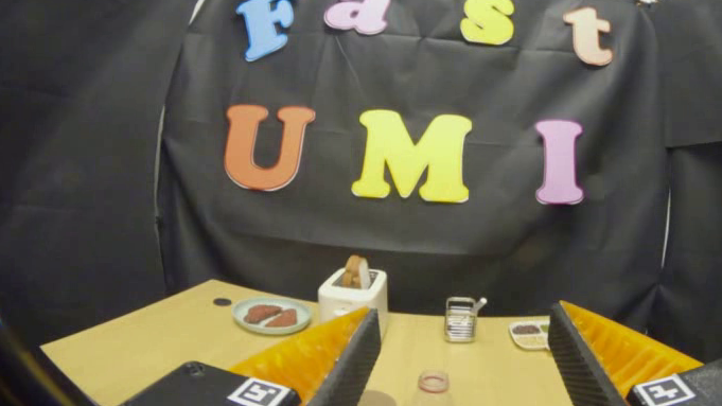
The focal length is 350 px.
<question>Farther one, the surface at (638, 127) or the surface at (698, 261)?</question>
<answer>the surface at (638, 127)</answer>
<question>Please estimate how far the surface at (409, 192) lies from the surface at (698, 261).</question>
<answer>36.9 inches</answer>
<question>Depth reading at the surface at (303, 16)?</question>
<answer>46.0 inches</answer>
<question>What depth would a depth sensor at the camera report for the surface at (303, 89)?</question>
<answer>44.7 inches</answer>
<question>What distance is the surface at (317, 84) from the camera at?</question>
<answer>44.3 inches</answer>
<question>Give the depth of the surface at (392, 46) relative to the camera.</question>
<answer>42.5 inches</answer>
